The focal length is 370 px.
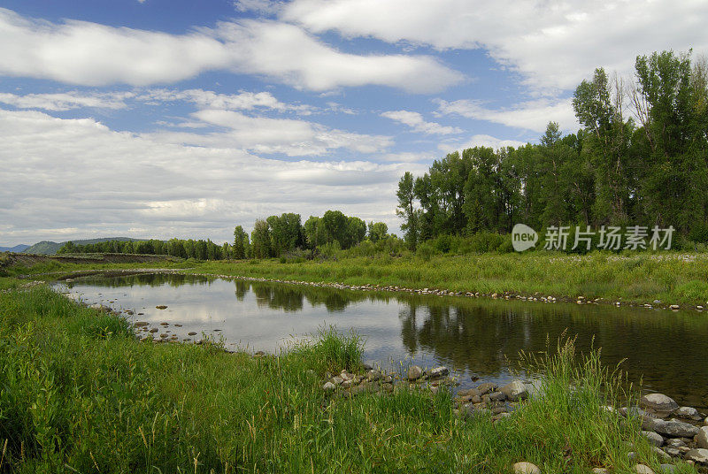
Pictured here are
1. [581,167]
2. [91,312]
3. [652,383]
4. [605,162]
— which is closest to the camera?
[652,383]

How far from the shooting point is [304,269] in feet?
138

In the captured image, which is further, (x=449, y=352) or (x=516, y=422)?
(x=449, y=352)

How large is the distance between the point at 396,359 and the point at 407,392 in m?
4.98

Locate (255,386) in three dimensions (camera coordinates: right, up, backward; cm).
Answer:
(-154, -233, -582)

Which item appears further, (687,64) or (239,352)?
(687,64)

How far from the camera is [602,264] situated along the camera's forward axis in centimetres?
2230

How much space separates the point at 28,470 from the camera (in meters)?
2.95

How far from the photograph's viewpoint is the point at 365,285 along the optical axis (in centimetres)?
3055

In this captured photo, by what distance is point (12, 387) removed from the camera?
12.6 ft

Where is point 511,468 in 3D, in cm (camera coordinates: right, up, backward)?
(172, -254, -411)

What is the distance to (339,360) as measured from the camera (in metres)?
9.27

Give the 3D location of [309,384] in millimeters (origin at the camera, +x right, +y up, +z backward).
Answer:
(-831, -2739, -6957)

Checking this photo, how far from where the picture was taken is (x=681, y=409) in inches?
263

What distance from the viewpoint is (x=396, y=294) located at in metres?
26.1

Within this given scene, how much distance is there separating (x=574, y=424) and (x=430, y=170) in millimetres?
73119

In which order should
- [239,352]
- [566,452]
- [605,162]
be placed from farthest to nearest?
[605,162], [239,352], [566,452]

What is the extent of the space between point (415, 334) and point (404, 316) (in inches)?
155

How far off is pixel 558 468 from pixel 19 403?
5569mm

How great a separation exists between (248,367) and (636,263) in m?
21.8

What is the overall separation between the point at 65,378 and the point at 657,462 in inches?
286

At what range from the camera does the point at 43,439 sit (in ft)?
9.52
